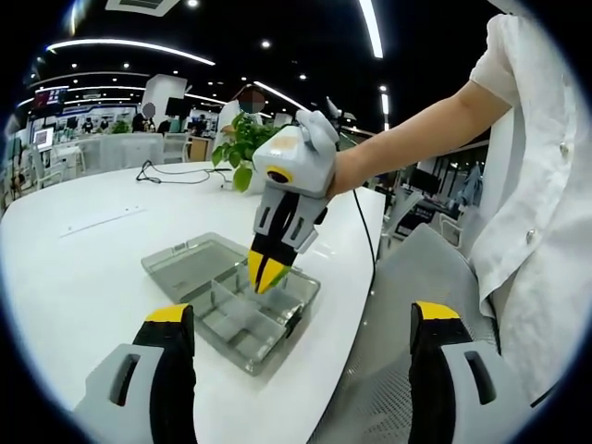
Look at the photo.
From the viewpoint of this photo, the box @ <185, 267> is 0.256 meters away.
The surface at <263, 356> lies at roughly 0.147 meters from the camera.
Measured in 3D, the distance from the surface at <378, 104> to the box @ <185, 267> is 5.472 meters.
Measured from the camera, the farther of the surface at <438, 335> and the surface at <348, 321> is the surface at <348, 321>.
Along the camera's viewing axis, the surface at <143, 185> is 0.566 meters out.
